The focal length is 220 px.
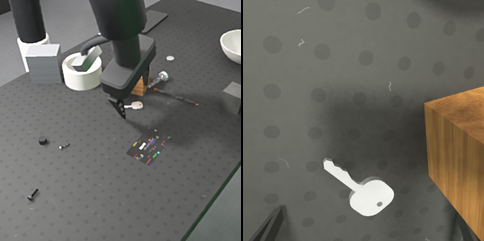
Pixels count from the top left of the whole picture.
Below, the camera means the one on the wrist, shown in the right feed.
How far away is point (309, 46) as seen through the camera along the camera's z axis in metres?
0.09

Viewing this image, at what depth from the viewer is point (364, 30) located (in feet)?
0.31

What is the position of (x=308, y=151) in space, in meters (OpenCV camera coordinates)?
(-0.028, 0.015, 0.112)

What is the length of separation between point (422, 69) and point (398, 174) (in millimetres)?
64

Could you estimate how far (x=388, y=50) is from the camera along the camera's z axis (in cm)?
10.1

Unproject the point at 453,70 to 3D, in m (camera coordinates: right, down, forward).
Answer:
(0.048, -0.026, 0.114)

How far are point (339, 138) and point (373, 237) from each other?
82mm

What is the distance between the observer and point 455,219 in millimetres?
167

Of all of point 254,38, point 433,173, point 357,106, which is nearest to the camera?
point 254,38

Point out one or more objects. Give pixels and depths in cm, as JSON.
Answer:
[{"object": "key", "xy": [363, 192], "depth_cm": 12.8}, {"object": "block", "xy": [479, 157], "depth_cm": 8.2}]

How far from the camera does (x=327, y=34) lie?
0.303 feet

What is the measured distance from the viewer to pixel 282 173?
114mm

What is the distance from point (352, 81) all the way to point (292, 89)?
27 mm

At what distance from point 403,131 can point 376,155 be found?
2.1cm

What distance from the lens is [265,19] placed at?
8.5cm

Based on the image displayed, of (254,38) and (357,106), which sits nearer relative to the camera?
(254,38)

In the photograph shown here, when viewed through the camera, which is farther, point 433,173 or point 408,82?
point 433,173

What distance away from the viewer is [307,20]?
0.291 ft
